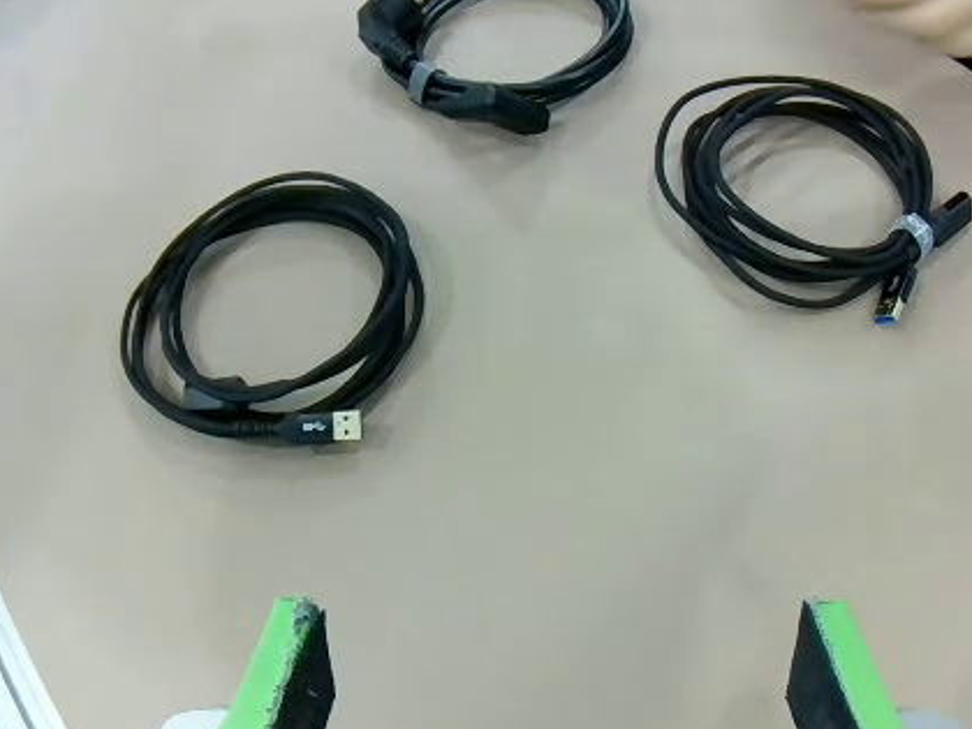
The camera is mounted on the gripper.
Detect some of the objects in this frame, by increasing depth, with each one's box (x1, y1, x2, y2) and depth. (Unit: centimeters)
1. coiled black power cord: [120, 171, 424, 444]; 36.7 cm
2. coiled black power cord: [655, 76, 972, 324]; 36.8 cm

